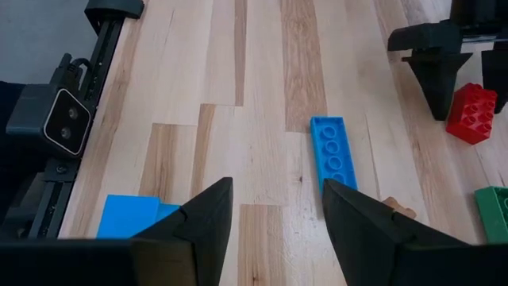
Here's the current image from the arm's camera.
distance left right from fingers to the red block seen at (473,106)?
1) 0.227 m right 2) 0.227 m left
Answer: 1
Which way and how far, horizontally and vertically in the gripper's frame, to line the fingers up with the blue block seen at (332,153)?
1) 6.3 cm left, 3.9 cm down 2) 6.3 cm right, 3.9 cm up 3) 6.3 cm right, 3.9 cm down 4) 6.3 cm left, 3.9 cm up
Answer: 3
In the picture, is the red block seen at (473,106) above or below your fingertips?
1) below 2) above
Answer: 2
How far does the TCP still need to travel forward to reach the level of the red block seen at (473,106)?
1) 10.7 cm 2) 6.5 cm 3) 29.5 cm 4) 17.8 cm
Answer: 4
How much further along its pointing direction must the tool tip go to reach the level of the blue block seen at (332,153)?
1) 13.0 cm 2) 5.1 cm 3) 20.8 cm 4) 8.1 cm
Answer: 1
